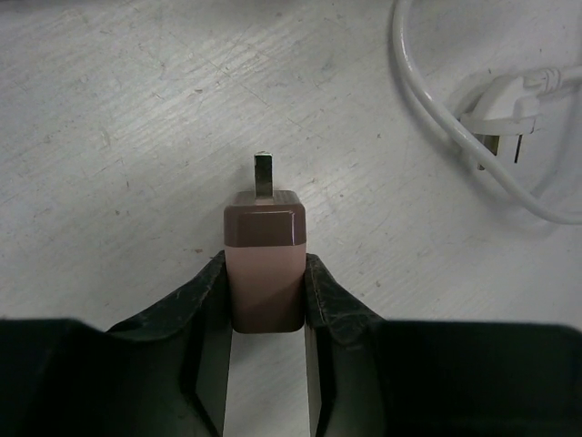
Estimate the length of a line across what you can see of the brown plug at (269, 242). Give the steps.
Real size ≈ 2.6 cm
Edges: (224, 244), (305, 241)
Size in the image = √((305 - 224)² + (244 - 241)²) = 81 px
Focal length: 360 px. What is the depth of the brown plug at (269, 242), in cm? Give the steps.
Distance = focal length × real size / size in the image = 360 × 2.6 / 81 = 11.6 cm
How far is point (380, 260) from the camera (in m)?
0.177
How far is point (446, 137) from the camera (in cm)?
17.7
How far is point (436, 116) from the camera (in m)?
0.157
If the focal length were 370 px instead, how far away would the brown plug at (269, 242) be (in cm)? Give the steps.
Distance = focal length × real size / size in the image = 370 × 2.6 / 81 = 11.9 cm
